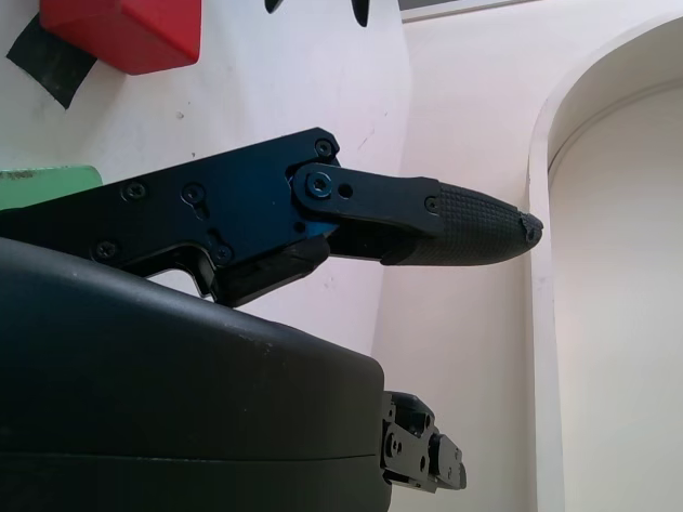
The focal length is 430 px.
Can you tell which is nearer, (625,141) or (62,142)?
(62,142)

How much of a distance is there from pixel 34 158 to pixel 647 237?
853mm

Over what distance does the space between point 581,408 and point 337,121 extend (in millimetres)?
546

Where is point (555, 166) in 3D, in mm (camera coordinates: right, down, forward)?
(430, -180, 841)

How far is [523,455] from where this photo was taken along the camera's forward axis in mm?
595

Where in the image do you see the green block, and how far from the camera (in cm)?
(42,182), 13.7 cm

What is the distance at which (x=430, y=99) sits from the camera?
3.039ft

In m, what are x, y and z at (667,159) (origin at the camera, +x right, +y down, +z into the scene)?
(0.612, -0.181, 0.780)

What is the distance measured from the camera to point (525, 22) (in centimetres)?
98.5

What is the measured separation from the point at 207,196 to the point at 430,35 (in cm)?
110.0

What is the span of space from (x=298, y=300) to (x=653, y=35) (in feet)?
2.62

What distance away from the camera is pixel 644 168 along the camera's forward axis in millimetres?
786

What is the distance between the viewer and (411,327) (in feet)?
2.29

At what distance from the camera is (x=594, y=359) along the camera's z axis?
2.138 ft

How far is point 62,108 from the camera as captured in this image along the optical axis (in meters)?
0.20

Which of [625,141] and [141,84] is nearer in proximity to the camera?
[141,84]

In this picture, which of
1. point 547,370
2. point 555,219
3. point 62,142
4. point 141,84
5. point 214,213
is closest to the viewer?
point 214,213

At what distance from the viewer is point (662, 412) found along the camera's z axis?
597 mm
